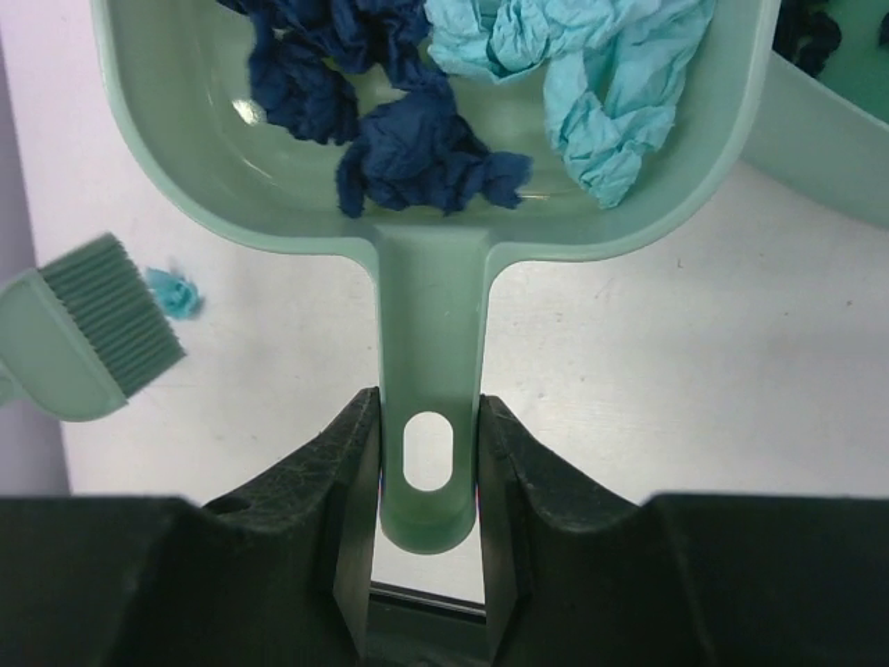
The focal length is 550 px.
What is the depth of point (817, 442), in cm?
39.0
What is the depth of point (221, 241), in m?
0.58
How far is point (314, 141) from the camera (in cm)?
14.3
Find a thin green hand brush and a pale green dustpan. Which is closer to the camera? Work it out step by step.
Thin green hand brush: at (88, 336), depth ≈ 40.2 cm
Pale green dustpan: at (254, 184), depth ≈ 14.5 cm
Comparison: 14.5 < 40.2
Closer to the camera: pale green dustpan
